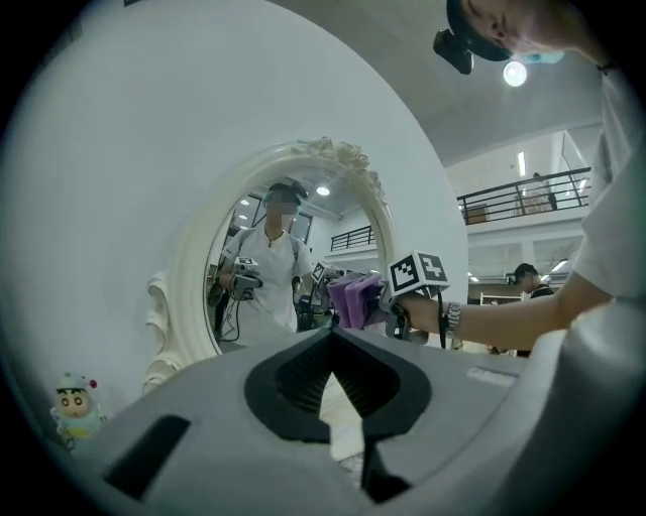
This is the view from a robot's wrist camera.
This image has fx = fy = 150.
When the spot at <453, 266> and the spot at <464, 201> are compared by camera distance, the farther is the spot at <464, 201>.
The scene depth at the spot at <391, 208> is 46.3 cm.
Given the spot at <352, 299> and the spot at <202, 323>, the farther one from the lens is the spot at <352, 299>.
The spot at <213, 138> appears at a camera distance of 20.6 cm.
Along the camera's viewing axis, the spot at <205, 281> is 22.4 cm out.
The straight-line distance between the spot at <453, 266> and the spot at <213, 138> is 134.4 cm.
